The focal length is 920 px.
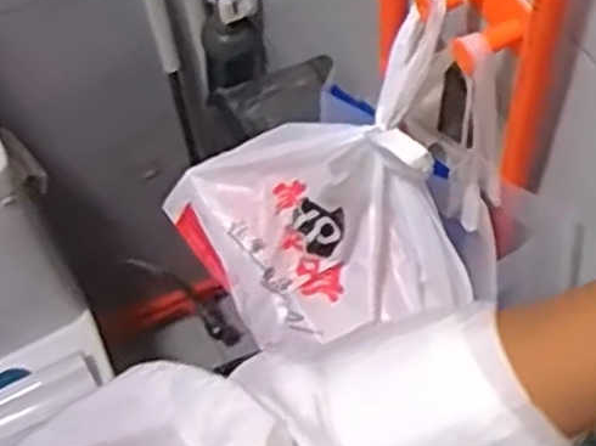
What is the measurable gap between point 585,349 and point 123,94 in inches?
43.53

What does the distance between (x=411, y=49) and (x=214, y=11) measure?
1.634 ft

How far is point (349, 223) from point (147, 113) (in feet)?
2.58

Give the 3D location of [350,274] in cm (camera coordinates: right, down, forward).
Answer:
(3.8, 3.6, 63.9)

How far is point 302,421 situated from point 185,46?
3.241ft

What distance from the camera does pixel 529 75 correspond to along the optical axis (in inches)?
21.16

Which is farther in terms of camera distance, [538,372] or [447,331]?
[447,331]

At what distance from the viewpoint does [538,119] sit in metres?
0.57

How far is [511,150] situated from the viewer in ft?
1.97

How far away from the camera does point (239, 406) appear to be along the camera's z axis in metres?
0.34

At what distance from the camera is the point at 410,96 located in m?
0.62

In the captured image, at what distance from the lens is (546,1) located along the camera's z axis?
0.49 meters

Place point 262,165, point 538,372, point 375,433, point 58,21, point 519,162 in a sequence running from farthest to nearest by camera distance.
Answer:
point 58,21
point 262,165
point 519,162
point 375,433
point 538,372

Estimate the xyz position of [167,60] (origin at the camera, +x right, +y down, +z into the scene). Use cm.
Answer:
(-17.3, -21.9, 128.1)

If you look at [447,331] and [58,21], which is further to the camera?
[58,21]

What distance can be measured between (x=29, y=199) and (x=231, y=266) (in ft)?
1.71

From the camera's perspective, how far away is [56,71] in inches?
49.02

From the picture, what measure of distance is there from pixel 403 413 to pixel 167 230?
4.178 feet

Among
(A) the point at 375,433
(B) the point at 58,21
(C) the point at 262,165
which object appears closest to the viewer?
(A) the point at 375,433

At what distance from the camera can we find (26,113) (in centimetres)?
129.9

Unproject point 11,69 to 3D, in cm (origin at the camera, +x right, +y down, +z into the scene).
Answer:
(-35.6, -19.2, 121.8)

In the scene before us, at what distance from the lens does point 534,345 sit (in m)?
0.30
